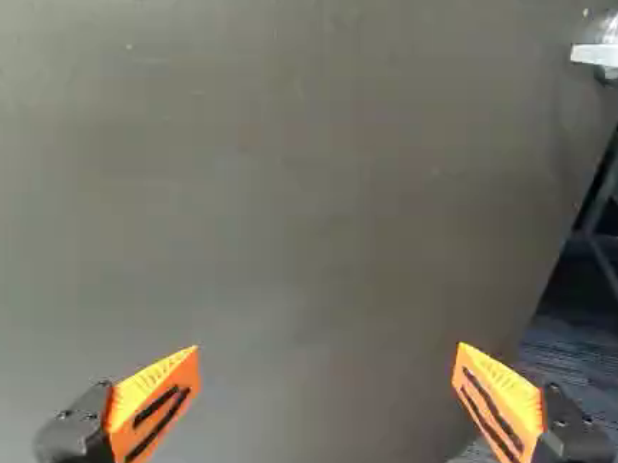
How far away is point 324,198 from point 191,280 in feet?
0.53

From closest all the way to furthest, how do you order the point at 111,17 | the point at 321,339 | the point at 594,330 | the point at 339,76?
the point at 111,17
the point at 339,76
the point at 321,339
the point at 594,330

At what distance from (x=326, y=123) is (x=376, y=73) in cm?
6.7

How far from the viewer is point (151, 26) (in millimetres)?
247

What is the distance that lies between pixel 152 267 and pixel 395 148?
0.28 meters

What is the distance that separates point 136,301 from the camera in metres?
0.32

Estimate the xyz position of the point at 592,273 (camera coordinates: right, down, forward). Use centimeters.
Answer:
(140.7, 20.6, 162.9)

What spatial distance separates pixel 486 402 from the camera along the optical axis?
13.8 cm

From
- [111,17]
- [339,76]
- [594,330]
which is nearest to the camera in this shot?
[111,17]

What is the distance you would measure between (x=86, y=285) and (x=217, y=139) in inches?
6.56

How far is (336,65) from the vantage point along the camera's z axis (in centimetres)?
32.0

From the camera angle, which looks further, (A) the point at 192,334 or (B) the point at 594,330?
(B) the point at 594,330

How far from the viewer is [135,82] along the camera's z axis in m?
0.25

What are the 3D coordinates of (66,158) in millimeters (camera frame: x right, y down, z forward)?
(-171, -50, 252)

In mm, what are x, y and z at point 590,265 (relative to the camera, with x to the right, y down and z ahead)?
(1434, 175, 1683)

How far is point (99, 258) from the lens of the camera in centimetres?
28.9

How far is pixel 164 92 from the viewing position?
0.27 meters

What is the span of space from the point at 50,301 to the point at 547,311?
1.68 m

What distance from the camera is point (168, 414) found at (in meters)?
0.15

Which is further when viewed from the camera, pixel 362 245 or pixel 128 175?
pixel 362 245

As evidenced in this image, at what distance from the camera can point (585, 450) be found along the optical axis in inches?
4.10

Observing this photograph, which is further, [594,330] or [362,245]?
[594,330]

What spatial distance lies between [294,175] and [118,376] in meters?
0.27
